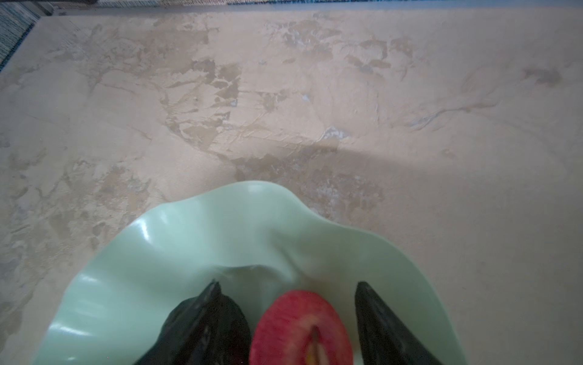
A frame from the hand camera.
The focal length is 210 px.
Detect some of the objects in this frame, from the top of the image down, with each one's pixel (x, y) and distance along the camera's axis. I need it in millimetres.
- light green bowl: [260, 241]; 123 mm
- red apple: [300, 327]; 97 mm

